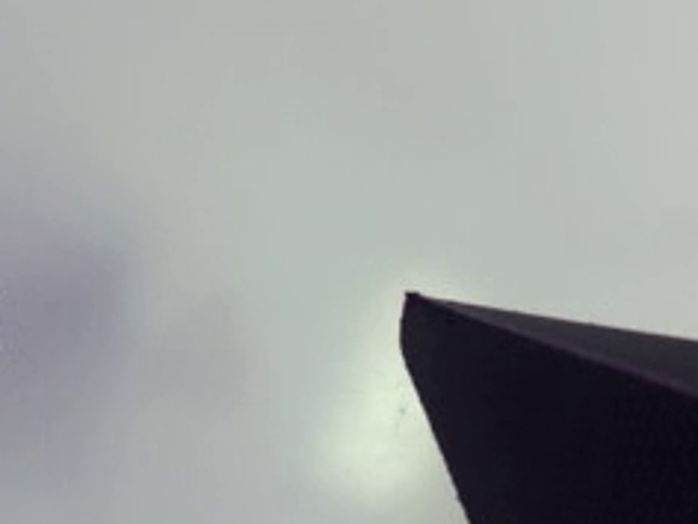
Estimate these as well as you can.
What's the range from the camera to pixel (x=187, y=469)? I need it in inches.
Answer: From the viewpoint of this photo, pixel (x=187, y=469) is 6.8 inches away.
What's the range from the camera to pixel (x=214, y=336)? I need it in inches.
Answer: From the viewpoint of this photo, pixel (x=214, y=336) is 7.0 inches away.
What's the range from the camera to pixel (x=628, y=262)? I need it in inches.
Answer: From the viewpoint of this photo, pixel (x=628, y=262) is 9.4 inches away.
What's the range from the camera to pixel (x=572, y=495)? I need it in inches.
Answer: From the viewpoint of this photo, pixel (x=572, y=495) is 2.9 inches away.
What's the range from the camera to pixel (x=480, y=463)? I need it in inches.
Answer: From the viewpoint of this photo, pixel (x=480, y=463) is 3.7 inches away.
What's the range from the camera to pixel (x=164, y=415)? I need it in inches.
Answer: From the viewpoint of this photo, pixel (x=164, y=415) is 6.7 inches away.
